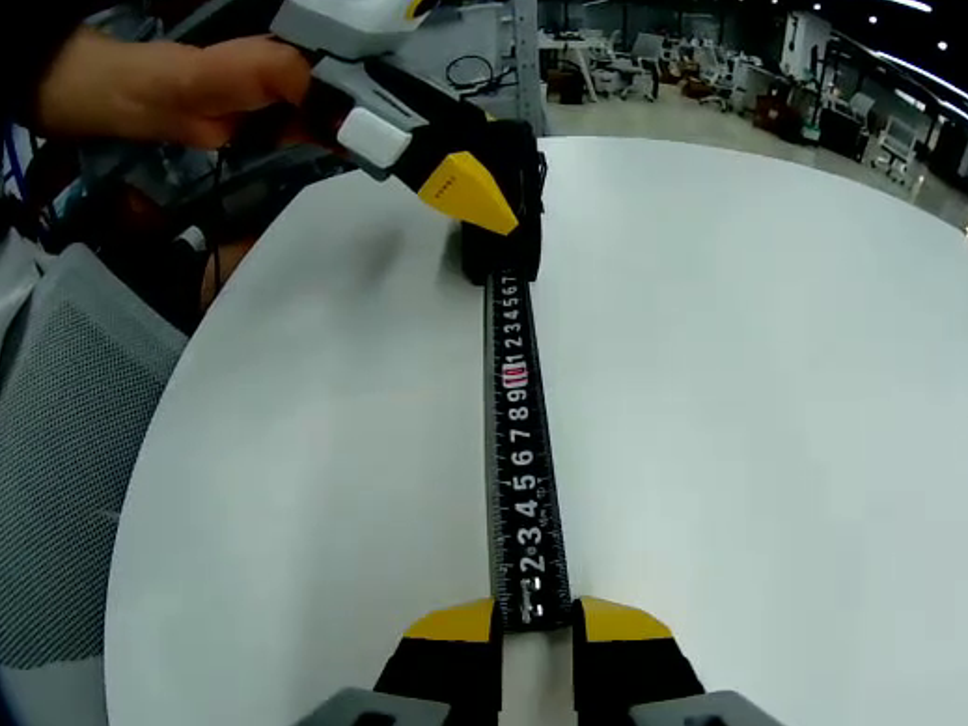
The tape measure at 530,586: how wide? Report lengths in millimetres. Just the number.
23
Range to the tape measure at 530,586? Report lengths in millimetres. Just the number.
114
